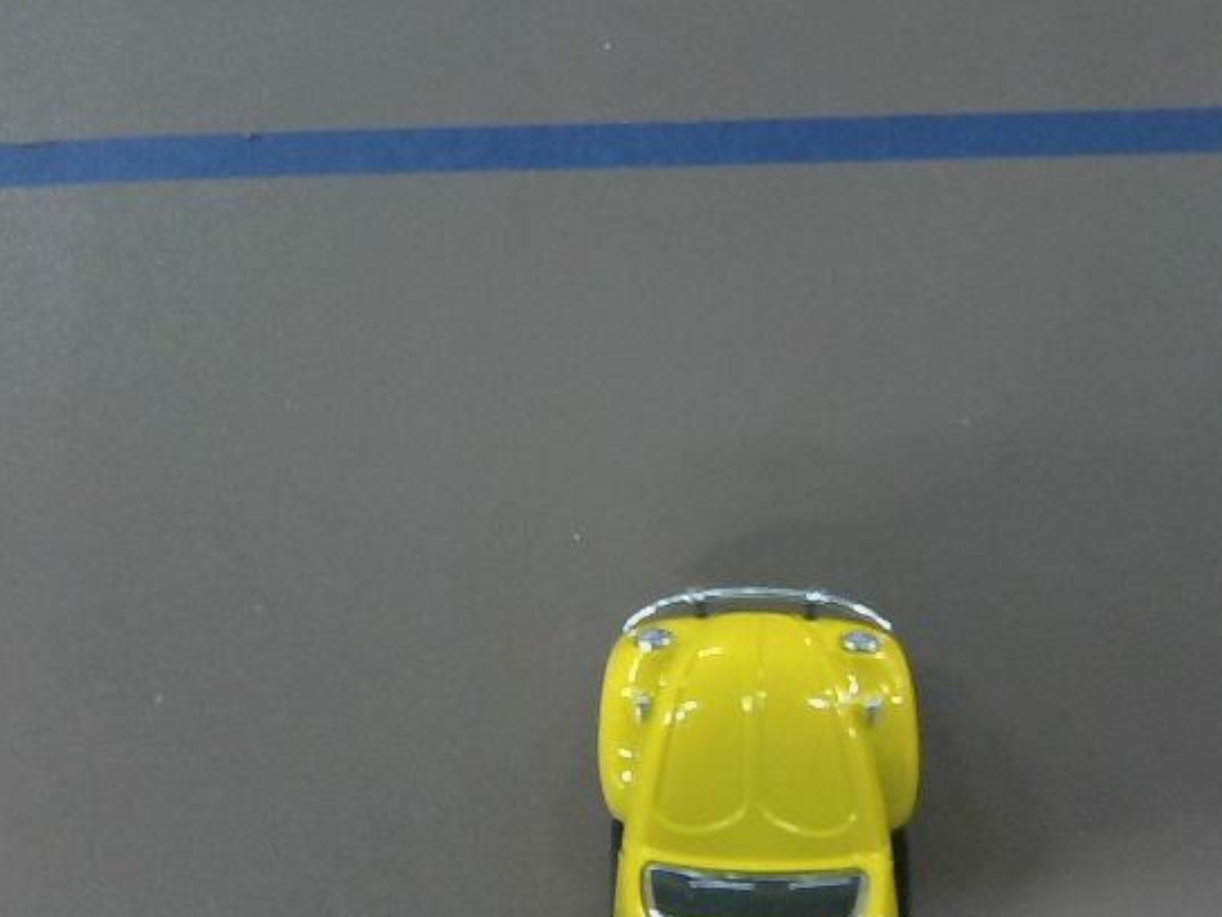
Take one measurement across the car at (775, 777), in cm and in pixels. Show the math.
Actual span ≈ 4.5 cm
Edge pixels: (598, 777), (919, 777)
Span in the image = 919 - 598 = 321 px
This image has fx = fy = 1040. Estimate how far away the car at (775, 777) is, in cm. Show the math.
Depth = focal length · actual span / span in the image = 1040 · 4.5 / 321 = 14.6 cm
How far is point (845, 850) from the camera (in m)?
0.131
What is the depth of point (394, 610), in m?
0.189
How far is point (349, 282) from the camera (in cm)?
20.6
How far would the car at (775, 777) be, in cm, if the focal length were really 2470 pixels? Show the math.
Depth = focal length · actual span / span in the image = 2470 · 4.5 / 321 = 34.6 cm
